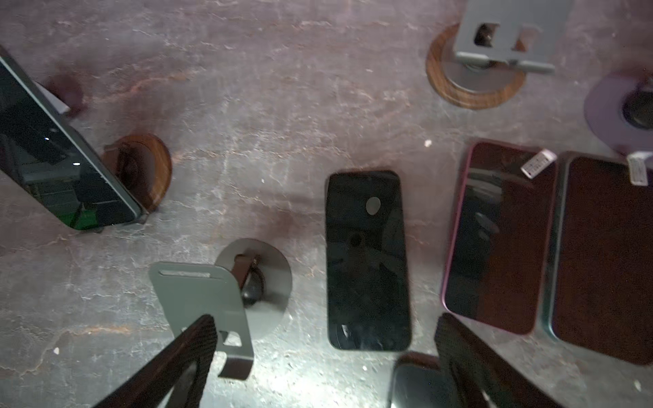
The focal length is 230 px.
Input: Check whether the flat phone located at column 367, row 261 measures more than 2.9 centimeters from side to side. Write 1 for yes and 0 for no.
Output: 1
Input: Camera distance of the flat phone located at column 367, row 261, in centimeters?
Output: 20.6 centimeters.
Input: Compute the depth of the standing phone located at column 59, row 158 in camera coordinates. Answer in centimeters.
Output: 18.0 centimeters.
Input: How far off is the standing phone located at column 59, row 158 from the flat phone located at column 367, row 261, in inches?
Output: 10.3 inches.
